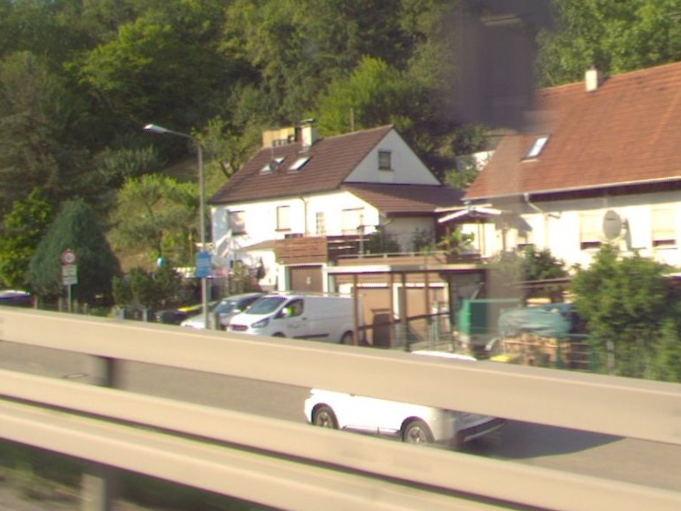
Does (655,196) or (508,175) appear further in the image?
(655,196)

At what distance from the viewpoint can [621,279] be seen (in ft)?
59.3

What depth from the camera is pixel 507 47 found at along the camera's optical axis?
325cm

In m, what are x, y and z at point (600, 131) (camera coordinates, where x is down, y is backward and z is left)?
(-4.29, -29.82, -9.35)

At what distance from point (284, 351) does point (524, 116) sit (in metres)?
28.8

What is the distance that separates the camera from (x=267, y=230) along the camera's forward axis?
4475 cm

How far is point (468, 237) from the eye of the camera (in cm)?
3529

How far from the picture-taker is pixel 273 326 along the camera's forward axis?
101ft

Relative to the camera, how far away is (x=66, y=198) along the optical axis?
47.4 metres

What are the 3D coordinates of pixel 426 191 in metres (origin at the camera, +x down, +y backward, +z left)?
(-3.07, -42.94, -4.32)

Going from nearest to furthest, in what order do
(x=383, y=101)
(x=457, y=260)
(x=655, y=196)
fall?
(x=655, y=196), (x=457, y=260), (x=383, y=101)

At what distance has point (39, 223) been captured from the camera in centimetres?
4502

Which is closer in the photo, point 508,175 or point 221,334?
point 508,175

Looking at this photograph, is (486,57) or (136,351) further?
(136,351)

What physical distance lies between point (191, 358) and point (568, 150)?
14.8 meters

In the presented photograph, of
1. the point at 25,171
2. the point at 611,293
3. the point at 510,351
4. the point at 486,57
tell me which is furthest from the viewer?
the point at 25,171

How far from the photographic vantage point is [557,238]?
98.7 feet

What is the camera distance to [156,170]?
7801 centimetres

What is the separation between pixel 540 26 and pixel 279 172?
42.7 m

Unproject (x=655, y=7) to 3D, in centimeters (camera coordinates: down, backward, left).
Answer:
(-1115, -3786, -1463)

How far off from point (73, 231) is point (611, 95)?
80.1 feet

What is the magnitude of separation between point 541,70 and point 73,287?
39.1 m

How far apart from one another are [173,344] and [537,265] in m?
14.4
